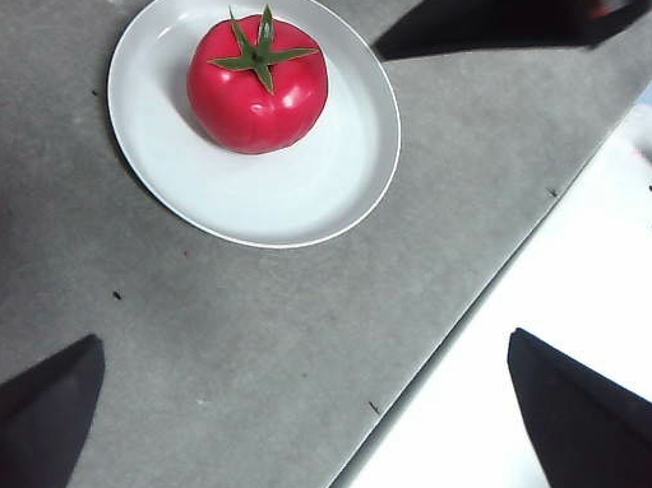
Query: Shift the hand to face the tomato at <258, 84>: how much over and up or down, in centimeters? Positive means right and up.
Result: (-2.7, 2.5)
Query: Would the gripper still be short of the tomato at <258, 84> after advancing 9.5 centimetres in the direction it points? (yes/no)
Result: Yes.
